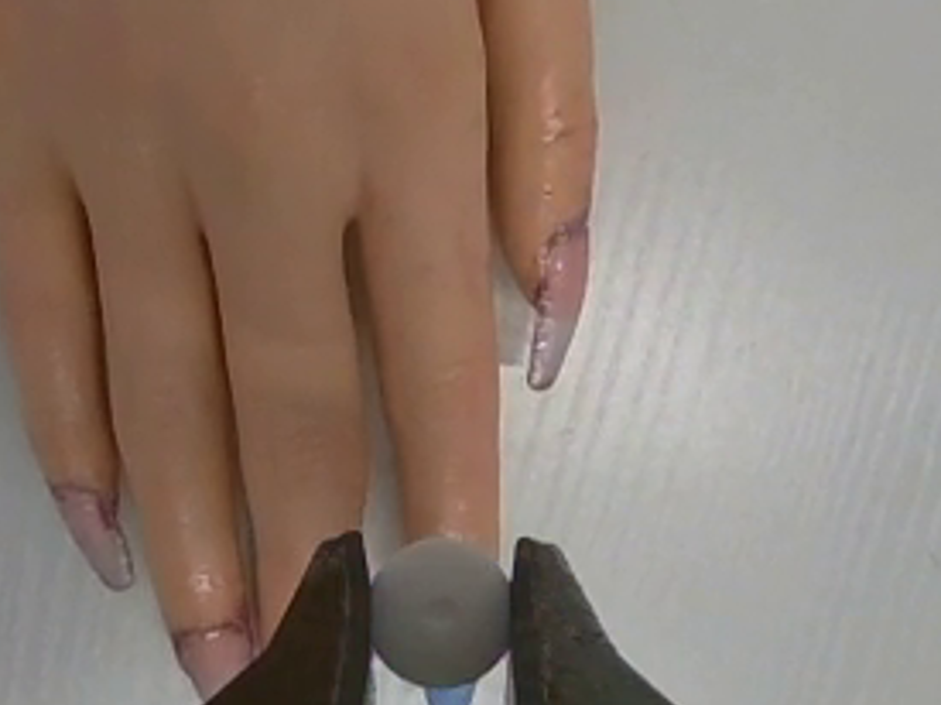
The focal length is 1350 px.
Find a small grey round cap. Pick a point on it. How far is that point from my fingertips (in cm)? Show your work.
Where the fingertips would meet: at (451, 573), depth ≈ 14.9 cm
Small grey round cap: at (439, 593), depth ≈ 13.8 cm
Forward = object depth − fingertip depth = 13.8 − 14.9 = -1.1 cm
Right of the fingertips ≈ -0.1 cm
Down from the fingertips ≈ 0.1 cm
Distance = √(forward² + right² + down²) = √((-1.1)² + (-0.1)² + 0.1²) = 1.1 cm
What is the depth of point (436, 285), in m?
0.174
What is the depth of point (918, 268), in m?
0.222
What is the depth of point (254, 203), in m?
0.164
